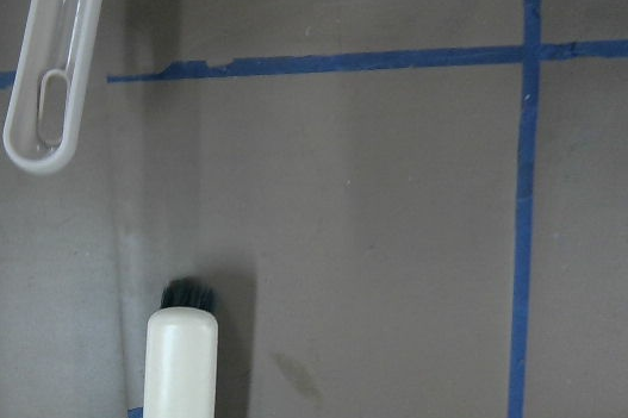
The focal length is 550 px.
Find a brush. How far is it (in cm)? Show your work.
Position in the image: (181, 334)
Opposite edges: (144, 403), (213, 406)
Size in the image = √((213 − 144)² + (406 − 403)²) = 69 px
True size ≈ 4.0 cm
Distance = focal length × true size / size in the image = 550 × 4.0 / 69 = 31.9 cm
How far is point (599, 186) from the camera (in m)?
0.350
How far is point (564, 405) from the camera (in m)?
0.372
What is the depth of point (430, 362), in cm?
36.9
